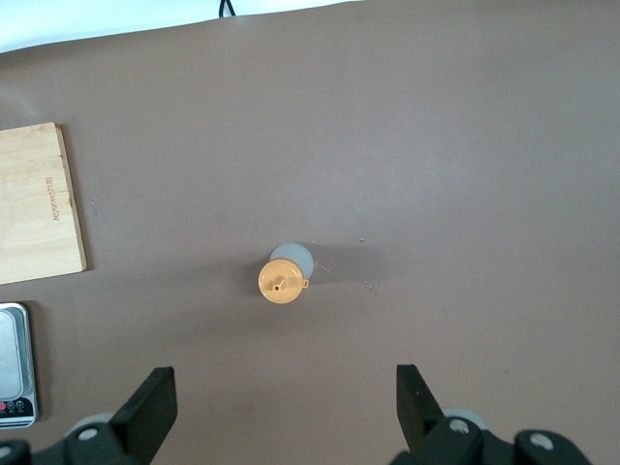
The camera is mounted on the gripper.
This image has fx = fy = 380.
farther item, the point at 382,430 vs the point at 543,444	the point at 382,430
the point at 345,274 distance from viewpoint	60.3 cm
depth at the point at 66,294	61.7 cm
the point at 89,42 depth estimate	59.9 cm
the point at 337,356 distance to camera	60.9 cm
the point at 55,219 z-depth	59.6 cm
